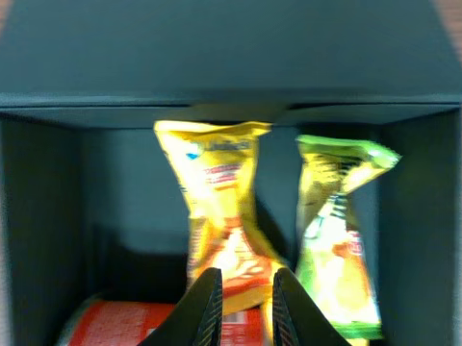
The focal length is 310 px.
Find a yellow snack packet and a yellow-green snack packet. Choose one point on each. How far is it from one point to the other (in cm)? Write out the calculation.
Yellow snack packet: pixel (210, 150), depth ≈ 16.7 cm
Yellow-green snack packet: pixel (345, 162), depth ≈ 16.9 cm
Gap across the image ≈ 7.3 cm
Depth gap = 16.9 - 16.7 = 0.2 cm
Straight-line distance = sqrt(gap across the image^2 + depth gap^2) = sqrt(7.3^2 + 0.2^2) = 7.3 cm
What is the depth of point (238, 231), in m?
0.17
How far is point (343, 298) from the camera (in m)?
0.17
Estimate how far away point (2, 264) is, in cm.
12.2
